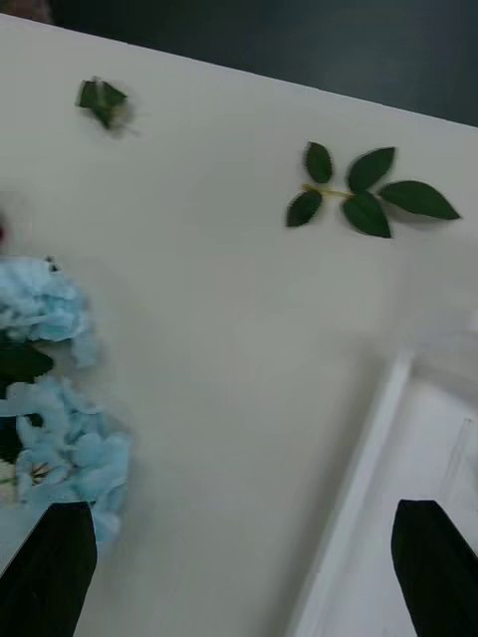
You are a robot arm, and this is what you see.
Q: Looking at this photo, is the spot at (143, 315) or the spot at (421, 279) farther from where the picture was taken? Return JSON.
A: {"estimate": "spot at (143, 315)"}
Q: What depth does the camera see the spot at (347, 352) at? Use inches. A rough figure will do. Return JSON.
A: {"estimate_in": 14}
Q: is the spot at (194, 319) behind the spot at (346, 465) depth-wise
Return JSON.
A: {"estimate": true}
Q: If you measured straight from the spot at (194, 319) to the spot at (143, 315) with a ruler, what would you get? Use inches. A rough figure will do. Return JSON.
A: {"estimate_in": 2}
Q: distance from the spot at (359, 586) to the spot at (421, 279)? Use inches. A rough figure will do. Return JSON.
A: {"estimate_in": 11}
